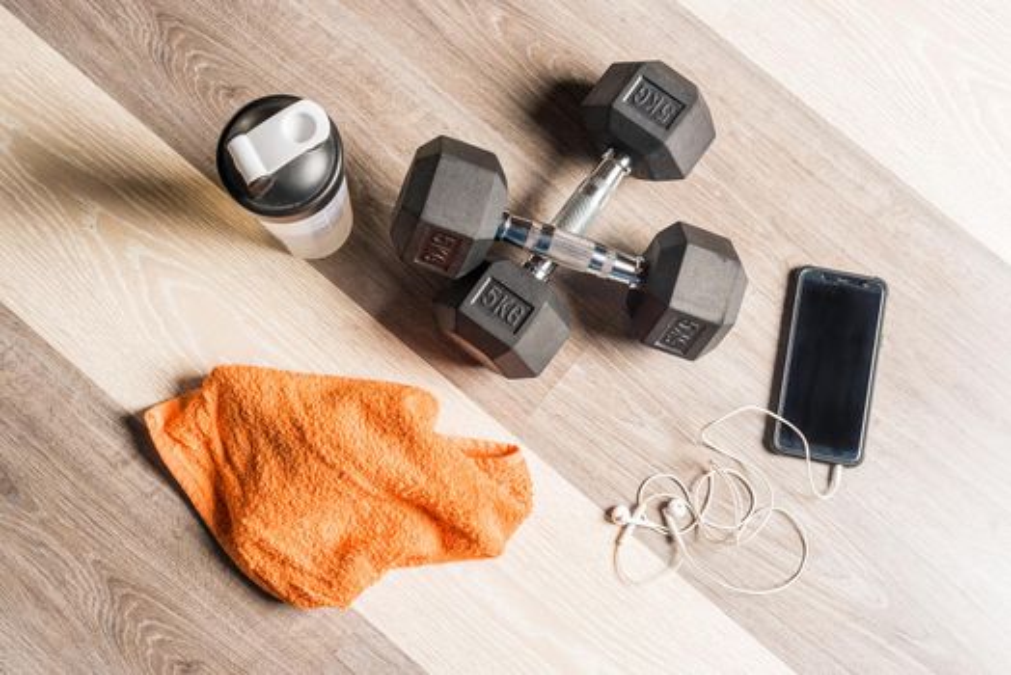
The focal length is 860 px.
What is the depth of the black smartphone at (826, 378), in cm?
86.0
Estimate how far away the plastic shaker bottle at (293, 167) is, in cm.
65.3
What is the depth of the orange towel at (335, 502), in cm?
81.1
